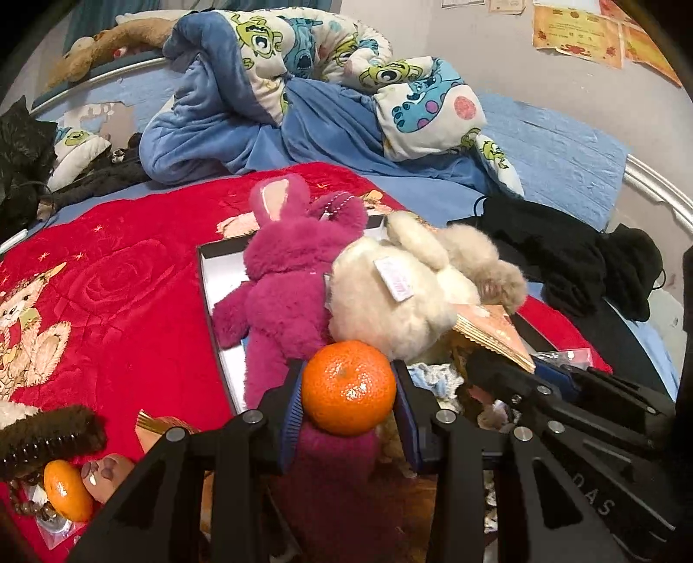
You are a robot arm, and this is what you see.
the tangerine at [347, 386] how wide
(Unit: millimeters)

36 mm

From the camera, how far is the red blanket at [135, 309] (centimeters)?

19.3 cm, roughly.

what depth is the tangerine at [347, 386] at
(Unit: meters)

Roughly 0.092 m.

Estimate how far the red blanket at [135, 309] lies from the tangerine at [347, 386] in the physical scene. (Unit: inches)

Close to 8.9 in.

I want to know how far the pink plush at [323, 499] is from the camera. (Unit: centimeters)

8.0 cm, roughly.

